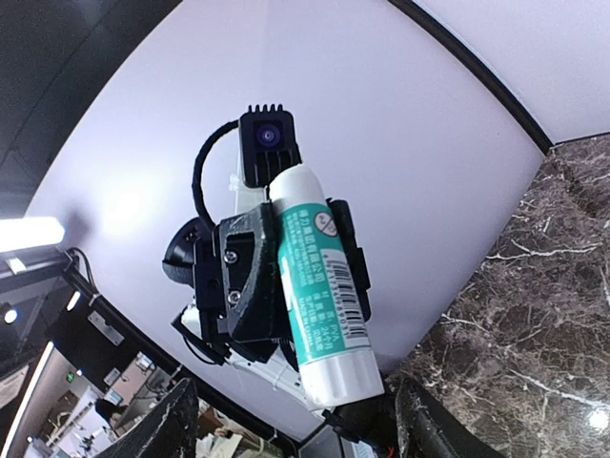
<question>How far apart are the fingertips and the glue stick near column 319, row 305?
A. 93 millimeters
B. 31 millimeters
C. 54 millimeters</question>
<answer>B.</answer>
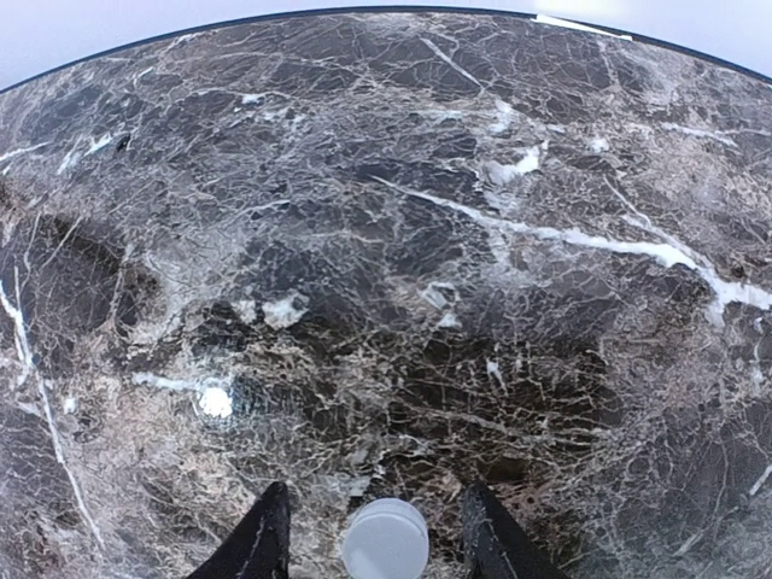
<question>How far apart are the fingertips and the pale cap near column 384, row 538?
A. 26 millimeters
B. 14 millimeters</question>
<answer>B.</answer>
